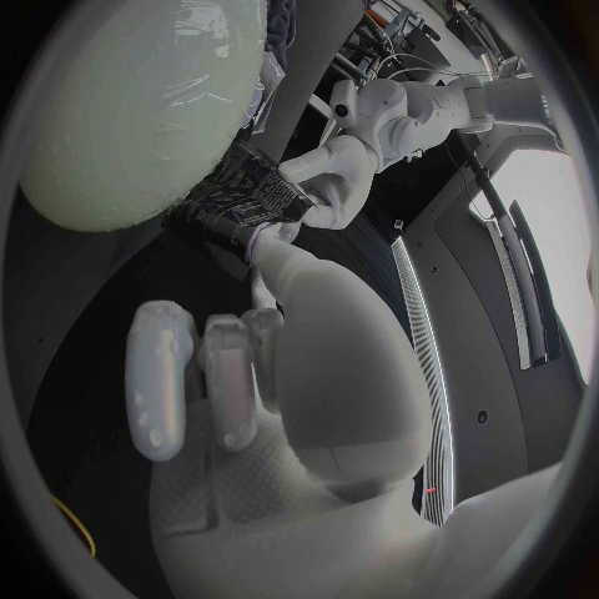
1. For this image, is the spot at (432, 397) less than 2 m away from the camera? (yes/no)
yes
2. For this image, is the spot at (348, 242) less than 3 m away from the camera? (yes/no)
yes
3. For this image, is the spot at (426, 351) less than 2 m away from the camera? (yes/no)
yes
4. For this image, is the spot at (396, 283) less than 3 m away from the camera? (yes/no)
yes
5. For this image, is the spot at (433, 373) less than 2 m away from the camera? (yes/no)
yes
